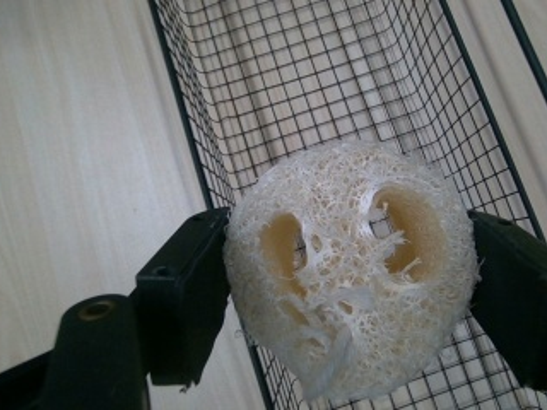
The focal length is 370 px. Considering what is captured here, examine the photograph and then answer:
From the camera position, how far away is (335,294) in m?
0.08

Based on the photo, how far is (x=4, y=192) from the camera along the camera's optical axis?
0.28 m

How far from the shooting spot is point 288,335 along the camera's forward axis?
0.264 feet

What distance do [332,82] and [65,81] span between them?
197 millimetres

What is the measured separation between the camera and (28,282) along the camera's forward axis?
10.64 inches

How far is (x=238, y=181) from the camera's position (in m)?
0.26

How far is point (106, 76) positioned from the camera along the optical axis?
0.29m

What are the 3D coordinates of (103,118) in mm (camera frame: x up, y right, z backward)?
(63, -122, -281)

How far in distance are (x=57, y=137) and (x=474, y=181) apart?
0.975 feet

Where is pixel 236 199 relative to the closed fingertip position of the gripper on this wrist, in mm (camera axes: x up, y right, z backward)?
(11, -44, -150)

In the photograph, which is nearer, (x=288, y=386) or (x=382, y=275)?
(x=382, y=275)

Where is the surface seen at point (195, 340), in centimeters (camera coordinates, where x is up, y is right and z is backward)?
(-2.7, -1.5, -7.5)

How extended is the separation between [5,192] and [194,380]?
0.896 ft

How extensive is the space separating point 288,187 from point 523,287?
0.05 meters

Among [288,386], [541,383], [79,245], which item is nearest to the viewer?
[541,383]

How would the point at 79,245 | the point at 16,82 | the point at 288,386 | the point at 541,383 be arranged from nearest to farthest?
the point at 541,383 < the point at 288,386 < the point at 79,245 < the point at 16,82

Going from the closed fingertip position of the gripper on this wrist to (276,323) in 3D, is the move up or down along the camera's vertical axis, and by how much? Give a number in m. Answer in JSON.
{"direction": "down", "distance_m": 0.020}

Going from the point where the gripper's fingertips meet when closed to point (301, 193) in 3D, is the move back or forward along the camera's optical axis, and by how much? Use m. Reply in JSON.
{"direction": "back", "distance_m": 0.029}

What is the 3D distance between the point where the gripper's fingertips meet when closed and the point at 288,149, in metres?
0.16

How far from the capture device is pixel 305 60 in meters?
0.27

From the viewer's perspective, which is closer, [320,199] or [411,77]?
[320,199]

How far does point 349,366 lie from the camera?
0.248 feet

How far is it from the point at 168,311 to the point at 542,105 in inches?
11.26

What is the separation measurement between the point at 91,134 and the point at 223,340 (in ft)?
0.57

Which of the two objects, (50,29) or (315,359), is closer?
(315,359)

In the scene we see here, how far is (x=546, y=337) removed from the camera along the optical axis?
62 mm

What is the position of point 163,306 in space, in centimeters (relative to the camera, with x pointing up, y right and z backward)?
(-1.8, -2.0, -6.9)
